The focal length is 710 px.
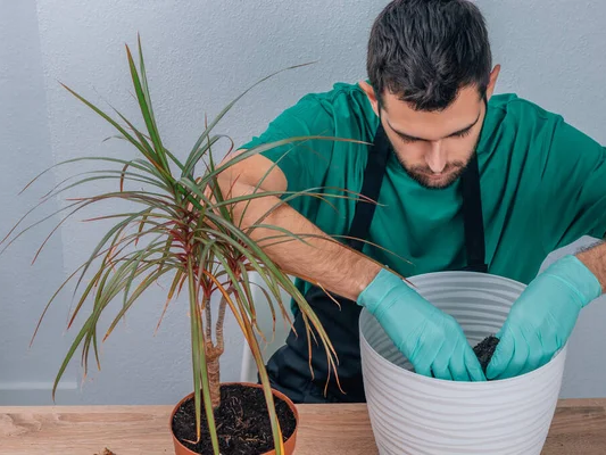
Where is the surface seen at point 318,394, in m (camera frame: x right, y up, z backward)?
(0.03, -0.34, -1.47)

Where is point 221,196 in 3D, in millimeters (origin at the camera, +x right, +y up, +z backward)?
(-100, 38, -872)

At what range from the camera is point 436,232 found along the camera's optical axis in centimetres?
143

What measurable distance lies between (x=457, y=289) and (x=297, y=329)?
1.52 ft

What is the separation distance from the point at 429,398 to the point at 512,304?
33 centimetres

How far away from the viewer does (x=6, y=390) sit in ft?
7.07

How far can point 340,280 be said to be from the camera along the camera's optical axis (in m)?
1.11

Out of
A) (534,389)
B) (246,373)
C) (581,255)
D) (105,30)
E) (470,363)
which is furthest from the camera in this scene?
(105,30)

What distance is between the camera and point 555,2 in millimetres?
1657

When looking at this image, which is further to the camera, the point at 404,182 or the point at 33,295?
the point at 33,295

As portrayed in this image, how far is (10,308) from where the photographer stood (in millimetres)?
2063

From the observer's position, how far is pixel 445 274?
3.61 ft

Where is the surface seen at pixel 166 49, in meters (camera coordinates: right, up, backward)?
(-0.32, 0.42, -1.71)

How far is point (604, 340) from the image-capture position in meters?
2.00

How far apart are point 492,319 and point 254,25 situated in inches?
36.7

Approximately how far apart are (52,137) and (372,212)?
2.85ft

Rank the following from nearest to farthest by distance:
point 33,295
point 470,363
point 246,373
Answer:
point 470,363 → point 246,373 → point 33,295

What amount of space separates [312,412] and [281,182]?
0.42 meters

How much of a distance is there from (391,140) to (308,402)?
1.84 feet

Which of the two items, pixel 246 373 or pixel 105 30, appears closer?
pixel 246 373

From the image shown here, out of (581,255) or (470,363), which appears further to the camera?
(581,255)

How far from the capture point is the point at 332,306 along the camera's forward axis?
1.44 metres

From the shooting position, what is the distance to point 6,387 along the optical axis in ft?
7.07
